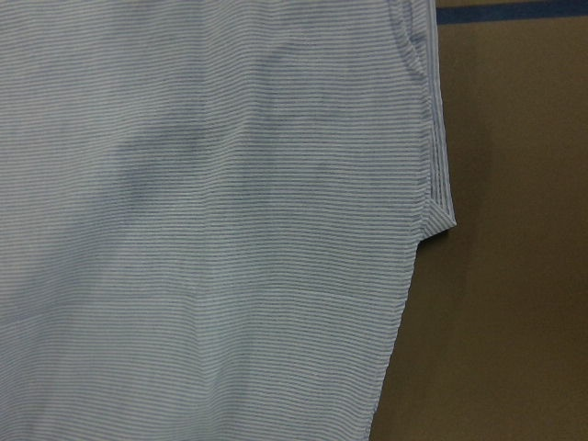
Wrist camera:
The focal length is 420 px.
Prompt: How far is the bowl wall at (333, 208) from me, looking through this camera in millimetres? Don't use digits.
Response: not in frame

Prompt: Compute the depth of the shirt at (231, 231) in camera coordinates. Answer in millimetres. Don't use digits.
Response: two hundred fifty-six millimetres

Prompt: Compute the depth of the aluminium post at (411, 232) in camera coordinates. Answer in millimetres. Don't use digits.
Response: aluminium post not found

